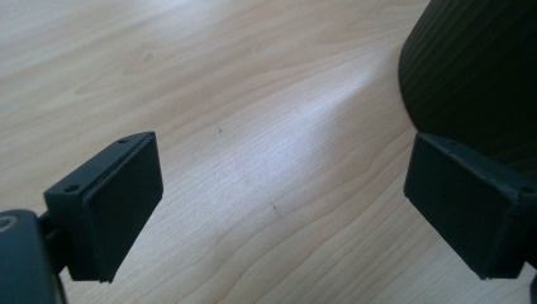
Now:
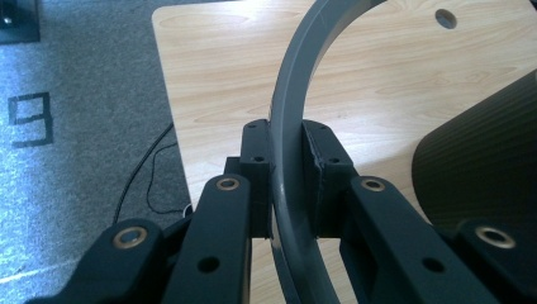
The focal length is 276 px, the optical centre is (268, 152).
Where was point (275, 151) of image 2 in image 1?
moved
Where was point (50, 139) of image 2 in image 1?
out of view
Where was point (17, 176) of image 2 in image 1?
out of view
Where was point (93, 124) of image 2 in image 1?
hidden
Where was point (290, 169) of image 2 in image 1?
moved
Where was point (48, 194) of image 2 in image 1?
out of view
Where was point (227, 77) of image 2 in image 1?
[31, 47]
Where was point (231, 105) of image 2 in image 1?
[43, 91]
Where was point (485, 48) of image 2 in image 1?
out of view
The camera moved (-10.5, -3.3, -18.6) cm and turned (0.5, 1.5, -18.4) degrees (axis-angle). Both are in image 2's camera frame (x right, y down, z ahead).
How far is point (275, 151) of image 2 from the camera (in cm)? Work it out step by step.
Match in image 1: it moved, so can't triangulate
Depth by eye ~ 9.5 cm
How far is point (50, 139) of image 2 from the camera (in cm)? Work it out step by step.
Match in image 1: out of view, so can't triangulate
Depth by eye ~ 92.3 cm
